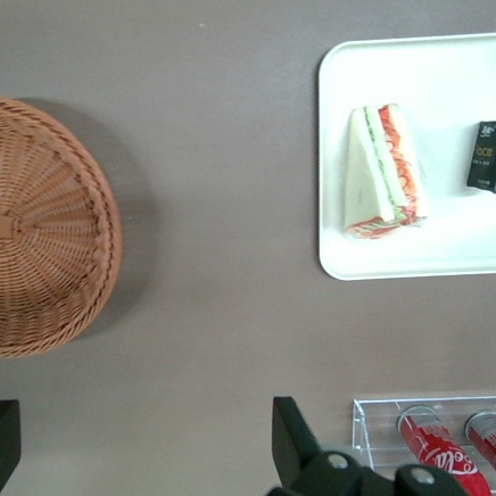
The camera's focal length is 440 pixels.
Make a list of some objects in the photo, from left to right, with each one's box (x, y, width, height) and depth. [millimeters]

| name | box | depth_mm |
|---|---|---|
| wrapped sandwich | [345, 105, 82, 134] | 417 |
| red soda can | [398, 406, 93, 90] | 529 |

